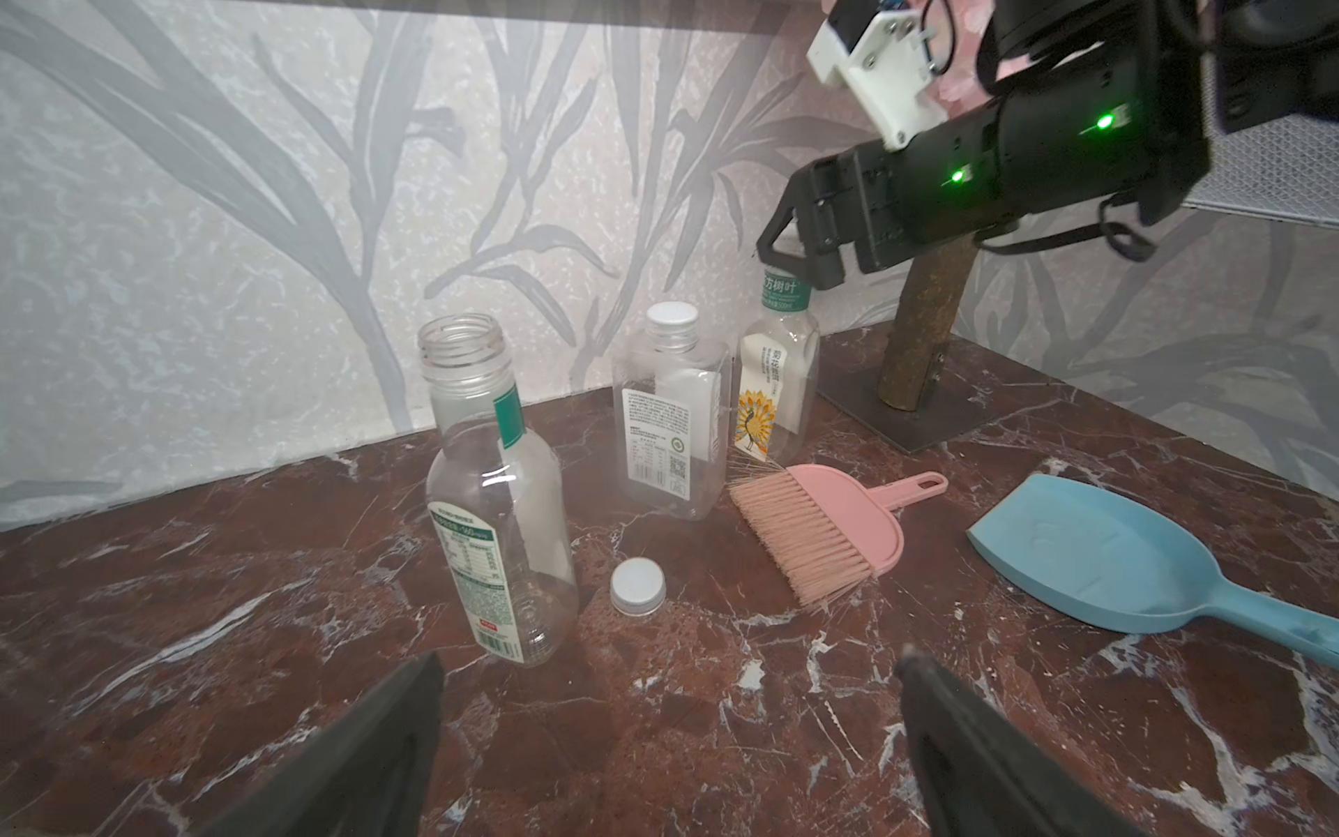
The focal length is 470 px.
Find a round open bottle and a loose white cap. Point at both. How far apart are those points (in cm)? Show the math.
Round open bottle: at (499, 499), depth ≈ 23.7 cm
Loose white cap: at (637, 586), depth ≈ 33.6 cm
Gap in the image plane ≈ 9.8 cm
Depth gap = 33.6 − 23.7 = 9.9 cm
Distance = √(gap in the image plane² + depth gap²) = √(9.8² + 9.9²) = 13.9 cm
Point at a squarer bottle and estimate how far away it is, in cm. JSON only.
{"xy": [670, 434], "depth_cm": 36.7}
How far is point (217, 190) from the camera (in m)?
0.39
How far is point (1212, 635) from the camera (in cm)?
31.6
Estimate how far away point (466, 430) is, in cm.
22.4
